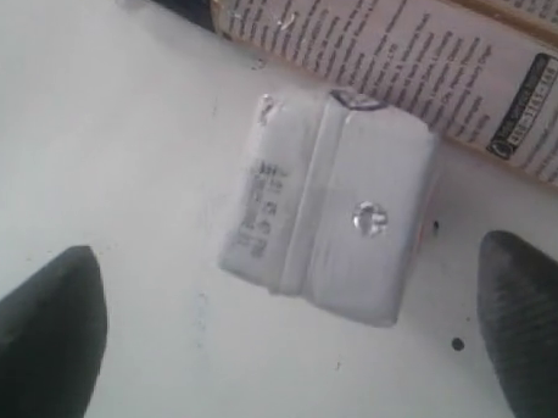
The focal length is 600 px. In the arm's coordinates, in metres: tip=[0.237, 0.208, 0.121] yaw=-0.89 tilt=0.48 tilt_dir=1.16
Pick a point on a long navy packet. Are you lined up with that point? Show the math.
Long navy packet: pixel (437, 44)
Where the gripper would land: (296, 283)
Gap right in the image ≈ 0.034 m
Gap up in the image ≈ 0.067 m
Image right, in the arm's axes = (cos(yaw), sin(yaw)) = (cos(-0.89), sin(-0.89)) = (0.629, -0.777)
Image up, in the arm's axes = (-sin(yaw), cos(yaw)) = (0.777, 0.629)
Move = gap right · image right + gap up · image up = 0.034 · (0.629, -0.777) + 0.067 · (0.777, 0.629) = (0.073, 0.016) m
Goal = tip + move = (0.237, 0.208) + (0.073, 0.016) = (0.310, 0.224) m
Length of the move = √(0.073² + 0.016²) = 0.075 m
Lined up (within 0.02 m)? 0.075 ≥ 0.02, so no
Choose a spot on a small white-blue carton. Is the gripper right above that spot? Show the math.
Small white-blue carton: pixel (329, 206)
Where the gripper would land: (296, 283)
Gap right in the image ≈ 0.007 m
Gap up in the image ≈ 0.017 m
Image right, in the arm's axes = (cos(yaw), sin(yaw)) = (cos(-0.89), sin(-0.89)) = (0.629, -0.777)
Image up, in the arm's axes = (-sin(yaw), cos(yaw)) = (0.777, 0.629)
Move = gap right · image right + gap up · image up = 0.007 · (0.629, -0.777) + 0.017 · (0.777, 0.629) = (0.018, 0.005) m
Goal = tip + move = (0.237, 0.208) + (0.018, 0.005) = (0.255, 0.213) m
Length of the move = √(0.018² + 0.005²) = 0.019 m
Lined up (within 0.02 m)? 0.019 < 0.02, so yes
